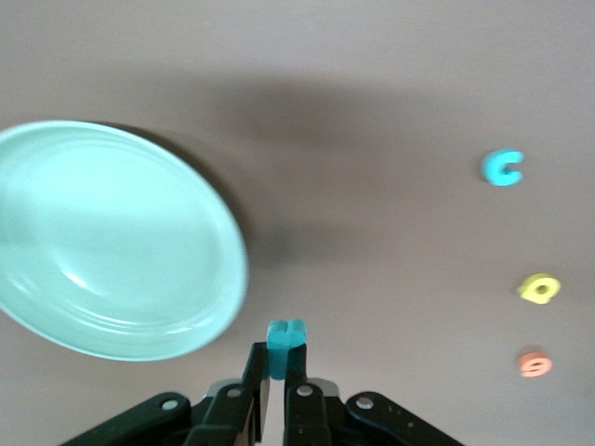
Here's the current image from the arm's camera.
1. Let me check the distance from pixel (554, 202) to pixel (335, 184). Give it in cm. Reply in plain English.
Somewhere around 16.3cm.
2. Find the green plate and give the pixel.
(112, 241)
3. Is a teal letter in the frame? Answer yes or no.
yes
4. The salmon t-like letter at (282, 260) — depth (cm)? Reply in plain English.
I can't find the salmon t-like letter in this picture.
